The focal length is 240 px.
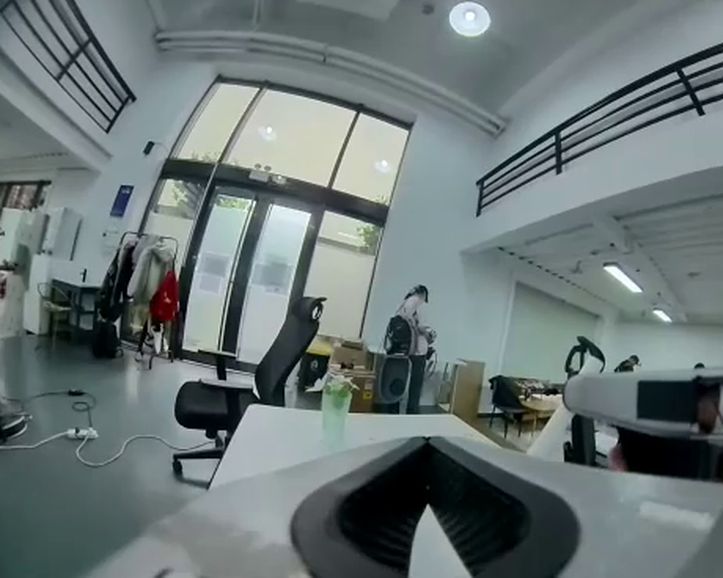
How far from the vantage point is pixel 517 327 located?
10.863ft

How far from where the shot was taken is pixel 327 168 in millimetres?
3349

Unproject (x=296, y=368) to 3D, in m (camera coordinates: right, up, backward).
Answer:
(-0.821, -0.949, -2.843)

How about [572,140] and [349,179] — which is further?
[349,179]

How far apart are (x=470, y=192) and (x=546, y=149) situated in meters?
1.390

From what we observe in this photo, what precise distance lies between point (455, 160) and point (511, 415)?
162.19 inches

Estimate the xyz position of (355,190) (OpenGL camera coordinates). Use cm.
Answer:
(-11.1, 141.4, -338.5)

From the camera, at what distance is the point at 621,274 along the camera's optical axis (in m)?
1.785

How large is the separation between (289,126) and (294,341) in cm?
345.4

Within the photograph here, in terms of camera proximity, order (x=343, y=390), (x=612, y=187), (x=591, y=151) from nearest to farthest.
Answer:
(x=343, y=390)
(x=612, y=187)
(x=591, y=151)

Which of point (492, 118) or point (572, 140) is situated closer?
point (572, 140)

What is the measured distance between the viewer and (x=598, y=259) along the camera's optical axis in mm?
2291

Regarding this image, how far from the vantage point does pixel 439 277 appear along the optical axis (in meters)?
3.198

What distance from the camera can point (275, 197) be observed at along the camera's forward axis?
3245 mm

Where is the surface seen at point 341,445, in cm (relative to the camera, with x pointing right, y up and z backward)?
(-6.2, -37.1, -50.8)

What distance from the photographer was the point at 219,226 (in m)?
3.129

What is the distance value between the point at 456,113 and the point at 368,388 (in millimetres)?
4253

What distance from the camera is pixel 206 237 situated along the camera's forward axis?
309.6cm

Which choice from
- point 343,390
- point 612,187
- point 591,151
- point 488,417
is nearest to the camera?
point 343,390

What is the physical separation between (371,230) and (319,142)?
1.563 meters

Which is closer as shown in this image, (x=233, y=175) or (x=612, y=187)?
(x=612, y=187)

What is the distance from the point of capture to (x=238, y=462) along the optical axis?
0.372 metres

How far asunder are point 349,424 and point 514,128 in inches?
166.49
